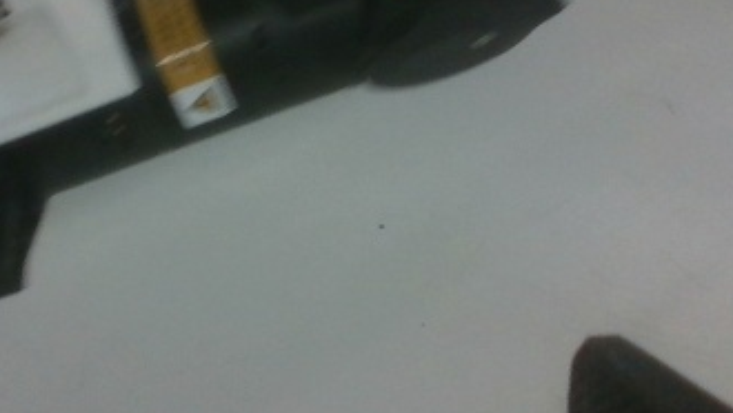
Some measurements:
Operator: Say the depth of the spot at (587, 394). Measure in cm.
Robot: 11.8 centimetres
Operator: depth check: the spot at (289, 354) beyond the spot at (143, 156)? (yes/no)
Robot: yes
Operator: Between the spot at (134, 276) and the spot at (76, 127), which is further from where the shot was taken?
Robot: the spot at (134, 276)
Operator: Find the depth of the spot at (58, 216). Measure in cm.
Robot: 53.0 centimetres
Operator: Depth estimate for the spot at (467, 76), please. Measure in cm.
Robot: 65.8 centimetres
